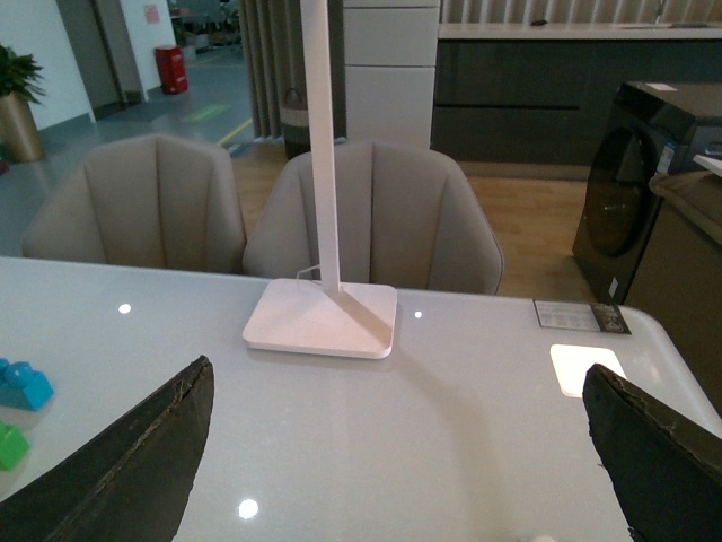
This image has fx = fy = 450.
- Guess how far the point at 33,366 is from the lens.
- About 24.6in.
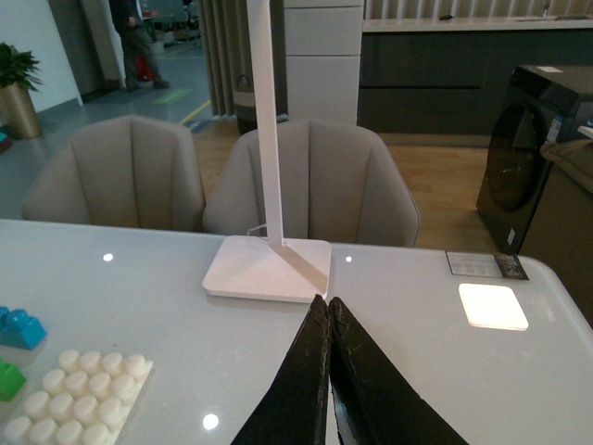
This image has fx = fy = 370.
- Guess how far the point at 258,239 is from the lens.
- About 30.7in.
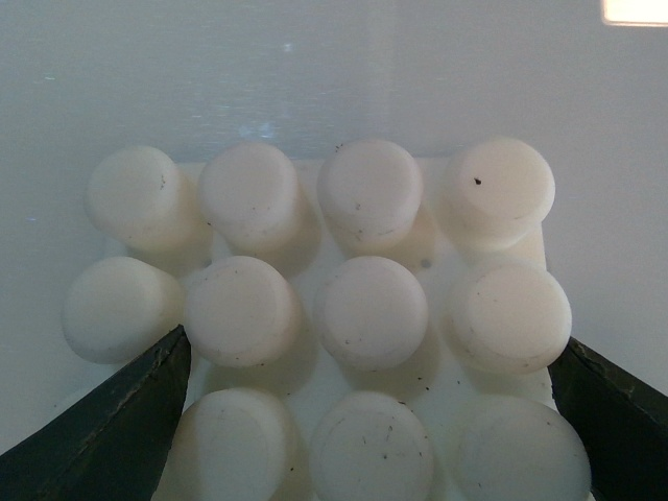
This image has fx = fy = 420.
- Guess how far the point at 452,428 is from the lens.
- About 4.0in.
